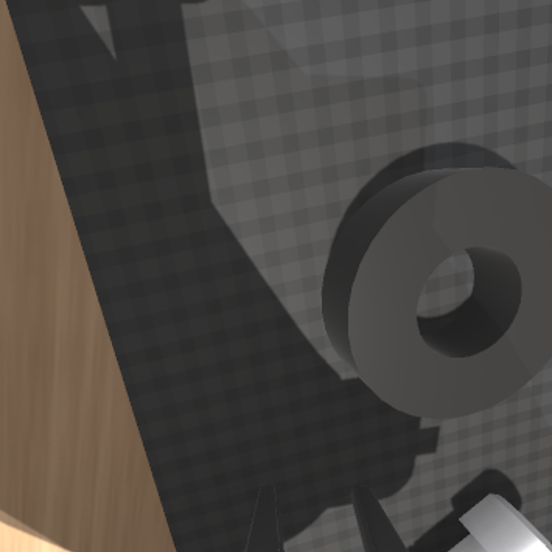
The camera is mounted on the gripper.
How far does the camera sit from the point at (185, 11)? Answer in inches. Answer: Around 4 in.
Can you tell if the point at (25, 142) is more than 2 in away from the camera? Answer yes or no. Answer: Yes
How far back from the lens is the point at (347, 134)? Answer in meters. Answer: Around 0.12 m.
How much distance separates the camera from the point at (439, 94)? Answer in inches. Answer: Estimated at 5 in.
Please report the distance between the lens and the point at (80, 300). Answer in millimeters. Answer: It's about 112 mm away.
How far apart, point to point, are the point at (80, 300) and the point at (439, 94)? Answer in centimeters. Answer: approx 11 cm
